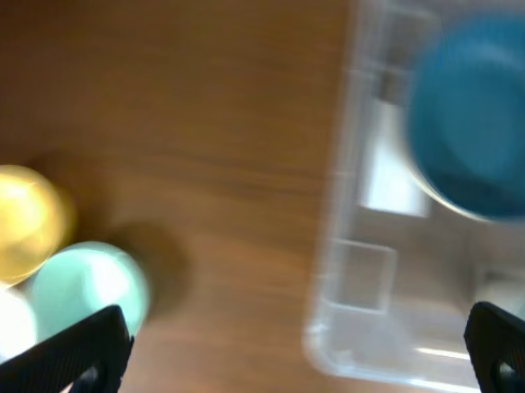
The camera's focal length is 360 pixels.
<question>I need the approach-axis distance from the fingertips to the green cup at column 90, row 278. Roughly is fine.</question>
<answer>25cm.</answer>
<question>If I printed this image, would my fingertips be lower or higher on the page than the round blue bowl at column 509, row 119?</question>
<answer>Lower.</answer>
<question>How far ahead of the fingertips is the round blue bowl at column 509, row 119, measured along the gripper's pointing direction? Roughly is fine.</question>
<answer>29cm.</answer>
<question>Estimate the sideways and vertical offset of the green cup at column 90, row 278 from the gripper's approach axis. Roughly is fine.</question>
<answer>Left by 24cm, down by 19cm.</answer>
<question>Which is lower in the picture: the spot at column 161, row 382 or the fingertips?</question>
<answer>The spot at column 161, row 382.</answer>
